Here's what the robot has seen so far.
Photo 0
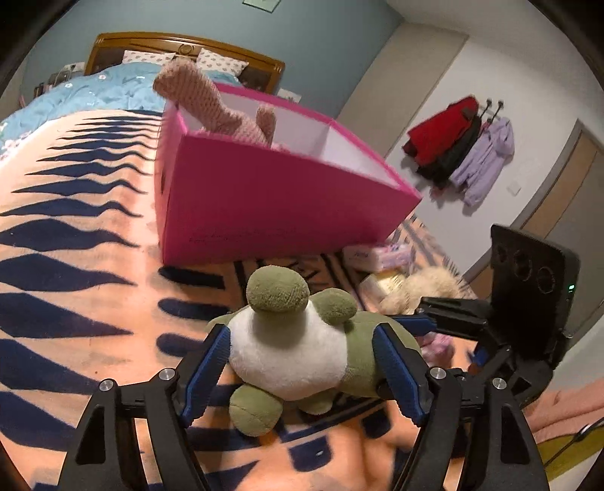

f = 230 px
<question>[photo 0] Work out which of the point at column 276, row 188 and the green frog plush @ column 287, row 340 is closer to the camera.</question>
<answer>the green frog plush @ column 287, row 340</answer>
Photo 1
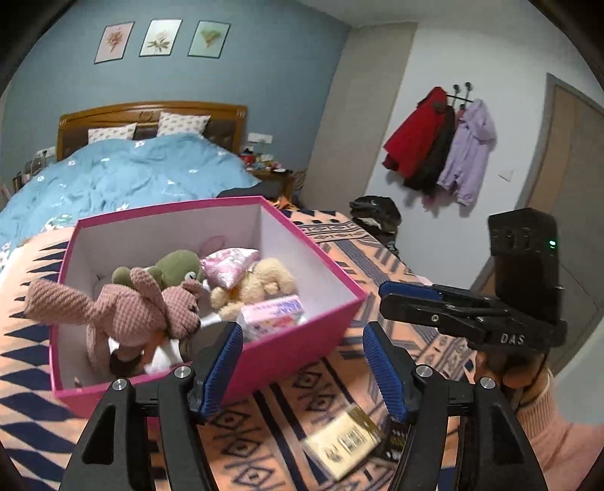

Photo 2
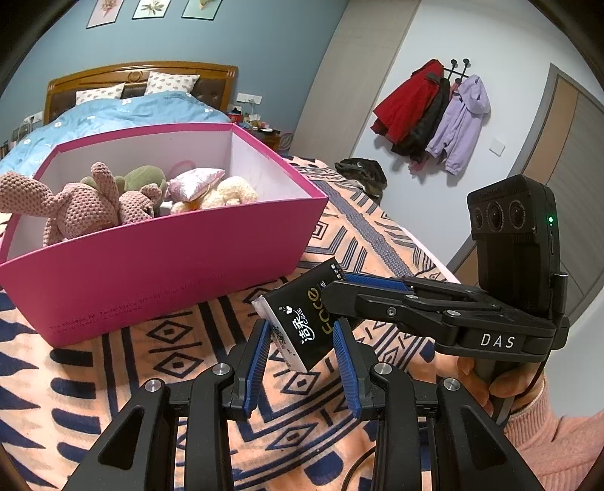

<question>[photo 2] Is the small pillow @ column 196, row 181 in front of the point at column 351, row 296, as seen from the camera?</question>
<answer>no</answer>
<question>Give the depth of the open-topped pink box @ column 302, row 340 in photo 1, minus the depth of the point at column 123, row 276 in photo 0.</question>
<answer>6.8 centimetres</answer>
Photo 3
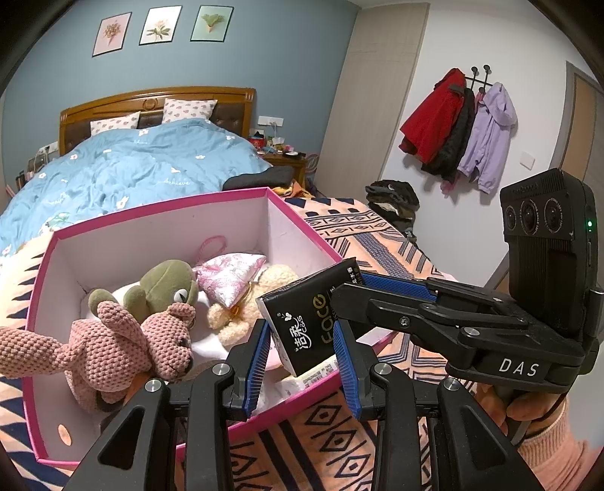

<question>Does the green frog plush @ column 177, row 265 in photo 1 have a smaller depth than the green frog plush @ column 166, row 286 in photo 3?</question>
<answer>no</answer>
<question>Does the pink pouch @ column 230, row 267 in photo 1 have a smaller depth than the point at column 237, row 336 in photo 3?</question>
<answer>no</answer>
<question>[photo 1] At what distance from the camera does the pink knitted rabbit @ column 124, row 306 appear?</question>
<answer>15.2 centimetres</answer>
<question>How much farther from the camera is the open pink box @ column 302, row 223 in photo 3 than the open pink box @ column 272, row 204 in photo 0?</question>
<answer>9.1 centimetres</answer>
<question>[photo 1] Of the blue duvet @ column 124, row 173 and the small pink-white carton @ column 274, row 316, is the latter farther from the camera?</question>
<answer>no</answer>
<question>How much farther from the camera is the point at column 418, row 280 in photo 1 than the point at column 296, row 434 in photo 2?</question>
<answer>34.3 centimetres</answer>
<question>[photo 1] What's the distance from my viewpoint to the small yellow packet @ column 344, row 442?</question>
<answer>17.5 centimetres</answer>
